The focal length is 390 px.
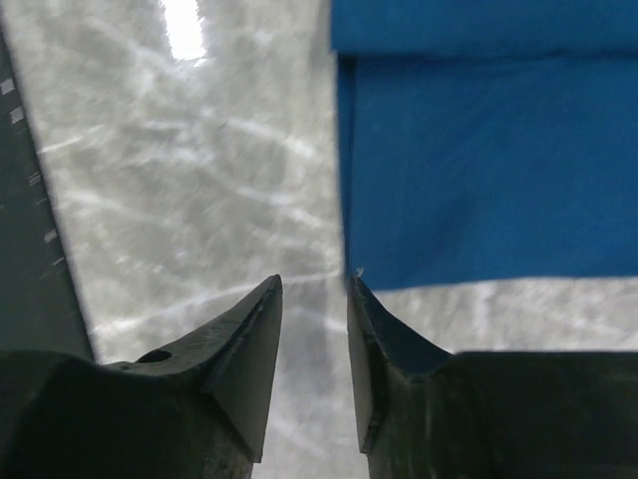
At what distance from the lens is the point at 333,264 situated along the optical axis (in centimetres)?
19.8

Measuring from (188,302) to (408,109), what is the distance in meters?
0.14

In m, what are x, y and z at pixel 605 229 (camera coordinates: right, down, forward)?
(0.143, -0.004, 0.199)

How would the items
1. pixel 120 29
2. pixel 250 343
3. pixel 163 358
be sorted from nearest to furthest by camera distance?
1. pixel 163 358
2. pixel 250 343
3. pixel 120 29

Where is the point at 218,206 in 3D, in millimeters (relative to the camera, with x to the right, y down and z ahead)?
(-50, -15, 183)

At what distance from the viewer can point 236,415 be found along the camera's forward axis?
88mm

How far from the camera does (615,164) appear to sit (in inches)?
7.34

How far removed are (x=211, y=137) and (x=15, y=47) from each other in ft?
0.27

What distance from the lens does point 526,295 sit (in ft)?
0.70

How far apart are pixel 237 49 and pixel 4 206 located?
12.3 cm

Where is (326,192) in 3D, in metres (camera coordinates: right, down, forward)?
(0.000, -0.021, 0.185)

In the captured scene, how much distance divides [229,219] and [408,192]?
85 millimetres

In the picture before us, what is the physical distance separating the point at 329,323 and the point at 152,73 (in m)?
0.14

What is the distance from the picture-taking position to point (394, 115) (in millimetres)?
174

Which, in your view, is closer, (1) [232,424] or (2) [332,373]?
(1) [232,424]

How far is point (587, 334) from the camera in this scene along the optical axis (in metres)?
0.23

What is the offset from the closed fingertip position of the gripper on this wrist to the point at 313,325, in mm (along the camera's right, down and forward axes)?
(-2, 28, 59)

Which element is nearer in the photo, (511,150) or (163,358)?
(163,358)

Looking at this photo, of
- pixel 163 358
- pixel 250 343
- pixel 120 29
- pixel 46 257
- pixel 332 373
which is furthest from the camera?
pixel 332 373

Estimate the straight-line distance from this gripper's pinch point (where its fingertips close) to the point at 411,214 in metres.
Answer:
0.07

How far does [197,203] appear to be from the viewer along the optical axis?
0.594ft

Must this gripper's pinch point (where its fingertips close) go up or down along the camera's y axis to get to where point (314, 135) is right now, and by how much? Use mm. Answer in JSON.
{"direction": "up", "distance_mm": 64}

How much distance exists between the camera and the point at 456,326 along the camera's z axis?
0.22 metres

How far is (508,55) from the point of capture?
16.8 centimetres

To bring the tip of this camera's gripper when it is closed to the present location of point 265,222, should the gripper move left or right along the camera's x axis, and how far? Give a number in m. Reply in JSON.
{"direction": "left", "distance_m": 0.024}

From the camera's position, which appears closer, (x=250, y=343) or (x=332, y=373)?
(x=250, y=343)

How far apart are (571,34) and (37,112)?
228 mm
